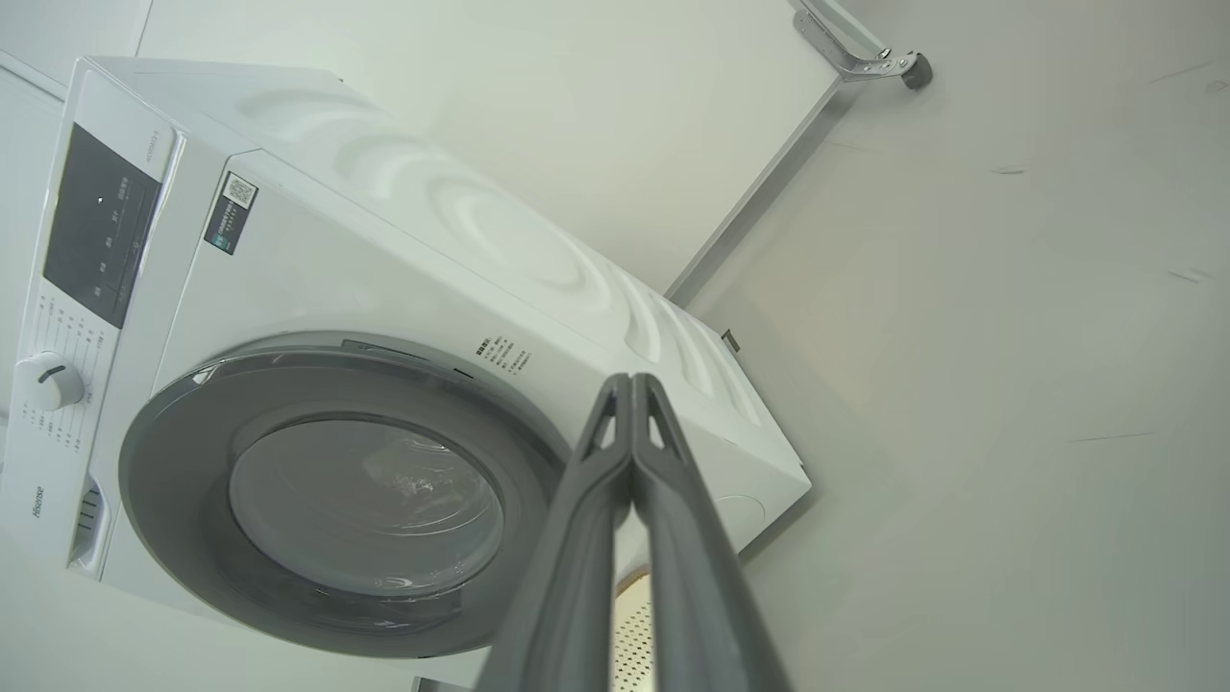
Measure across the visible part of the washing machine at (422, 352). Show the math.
True span ≈ 60.6 cm
Edge pixels: (346, 653), (469, 169)
Span in the image = √((469 − 346)² + (653 − 169)²) = 499 px
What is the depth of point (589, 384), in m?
0.448
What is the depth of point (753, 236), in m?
1.021
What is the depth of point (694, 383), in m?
0.571
